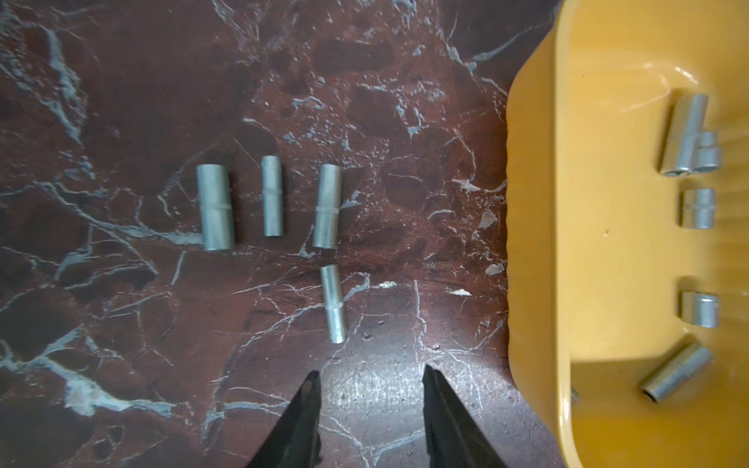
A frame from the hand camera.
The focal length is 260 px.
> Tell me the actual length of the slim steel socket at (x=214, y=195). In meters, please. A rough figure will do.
0.05 meters
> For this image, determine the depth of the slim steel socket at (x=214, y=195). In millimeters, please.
155 millimeters
